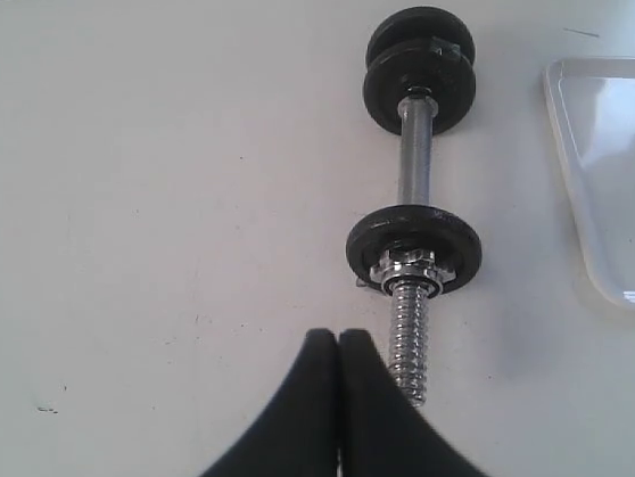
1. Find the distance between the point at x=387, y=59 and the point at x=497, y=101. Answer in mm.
129 mm.
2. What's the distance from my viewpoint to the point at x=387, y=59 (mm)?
462 mm.
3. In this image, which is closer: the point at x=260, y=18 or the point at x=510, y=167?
The point at x=510, y=167.
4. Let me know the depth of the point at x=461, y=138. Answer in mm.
496 mm.
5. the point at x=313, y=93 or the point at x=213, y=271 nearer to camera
The point at x=213, y=271.
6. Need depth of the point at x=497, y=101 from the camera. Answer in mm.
522 mm.
